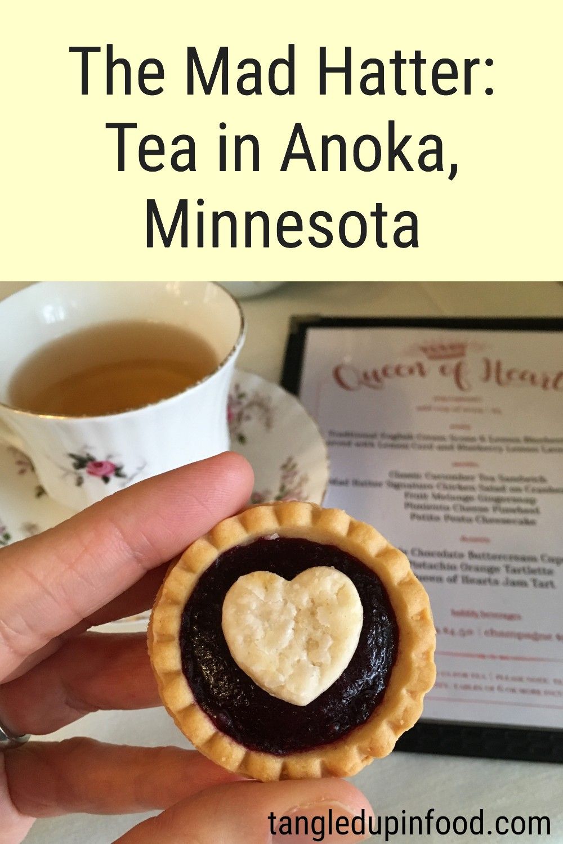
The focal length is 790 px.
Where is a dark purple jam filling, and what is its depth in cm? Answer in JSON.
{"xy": [239, 687], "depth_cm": 13.0}
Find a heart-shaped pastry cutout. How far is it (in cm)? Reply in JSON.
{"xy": [293, 629], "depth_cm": 13.0}
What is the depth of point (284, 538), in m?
0.139
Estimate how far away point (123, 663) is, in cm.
16.7
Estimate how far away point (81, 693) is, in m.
0.166
